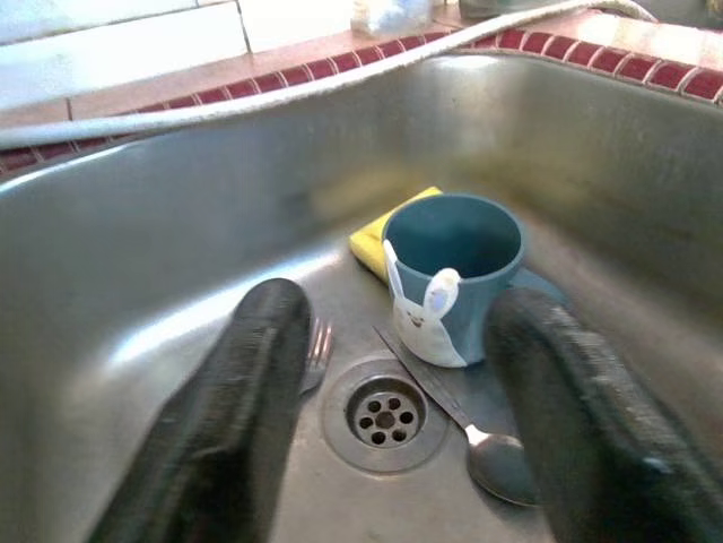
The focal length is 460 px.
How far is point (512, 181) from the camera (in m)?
0.38
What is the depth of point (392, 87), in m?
0.33
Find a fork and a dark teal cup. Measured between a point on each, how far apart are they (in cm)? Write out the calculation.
Fork: at (320, 345), depth: about 33.1 cm
Dark teal cup: at (453, 246), depth: about 30.1 cm
Difference across the image: about 11.5 cm
Depth difference = 33.1 - 30.1 = 3.0 cm
Distance = sqrt(difference across the image^2 + depth difference^2) = sqrt(11.5^2 + 3.0^2) = 11.9 cm
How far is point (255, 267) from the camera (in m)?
0.35
